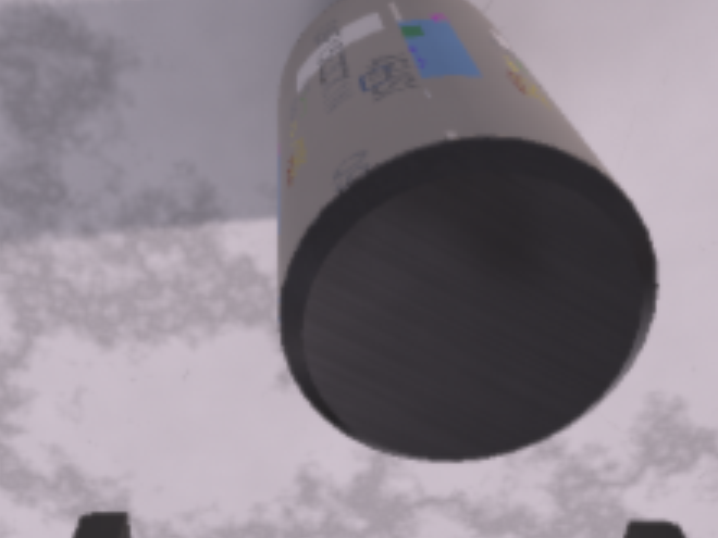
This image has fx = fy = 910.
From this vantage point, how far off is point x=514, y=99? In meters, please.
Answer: 0.165 meters.
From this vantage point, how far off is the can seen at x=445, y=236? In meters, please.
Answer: 0.148 meters.
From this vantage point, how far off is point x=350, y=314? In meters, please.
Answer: 0.153 meters.
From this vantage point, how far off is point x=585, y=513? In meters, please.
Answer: 0.347 meters.
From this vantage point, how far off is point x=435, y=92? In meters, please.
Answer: 0.165 meters.
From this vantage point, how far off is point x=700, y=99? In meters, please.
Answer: 0.271 meters.
